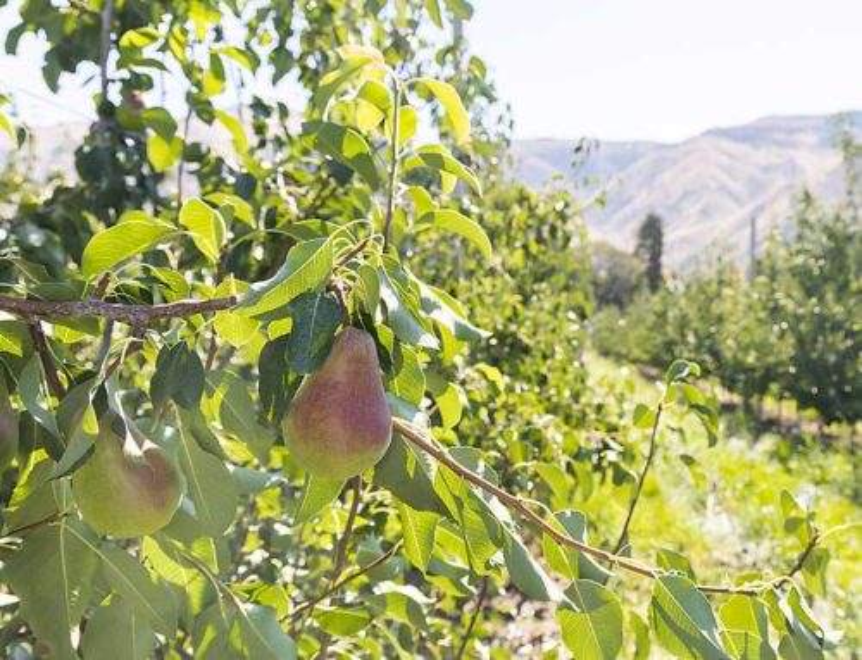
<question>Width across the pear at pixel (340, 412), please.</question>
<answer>about 6.1 centimeters</answer>
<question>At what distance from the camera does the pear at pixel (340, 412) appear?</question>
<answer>about 81.7 centimeters</answer>
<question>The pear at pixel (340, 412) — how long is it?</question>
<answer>about 9.2 centimeters</answer>
